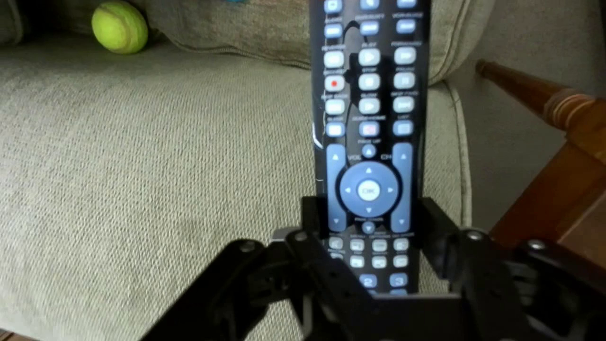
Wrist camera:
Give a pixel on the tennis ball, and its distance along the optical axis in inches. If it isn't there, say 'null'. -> <119, 27>, 17.0 inches
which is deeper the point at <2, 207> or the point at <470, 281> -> the point at <2, 207>
